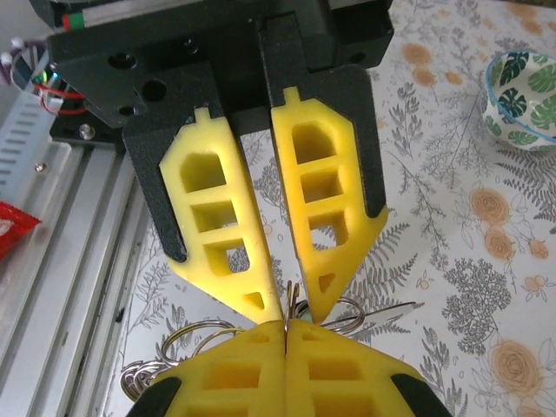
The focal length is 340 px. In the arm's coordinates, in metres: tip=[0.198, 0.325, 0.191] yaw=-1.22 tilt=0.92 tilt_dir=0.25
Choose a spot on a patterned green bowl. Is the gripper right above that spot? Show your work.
Patterned green bowl: pixel (518, 103)
Going straight down, the gripper lands at: (251, 365)
Error right in the picture: about 0.299 m
Error up in the picture: about 0.269 m
Picture right, in the arm's axes = (cos(yaw), sin(yaw)) = (cos(-1.22), sin(-1.22)) = (0.344, -0.939)
Picture up, in the arm's axes = (-sin(yaw), cos(yaw)) = (0.939, 0.344)
Move = error right * picture right + error up * picture up = 0.299 * (0.344, -0.939) + 0.269 * (0.939, 0.344) = (0.355, -0.188) m
Target = tip + move = (0.198, 0.325) + (0.355, -0.188) = (0.553, 0.137) m
Length of the move = sqrt(0.355^2 + (-0.188)^2) = 0.402 m
Lined up (within 0.02 m)? 0.402 >= 0.02, so no
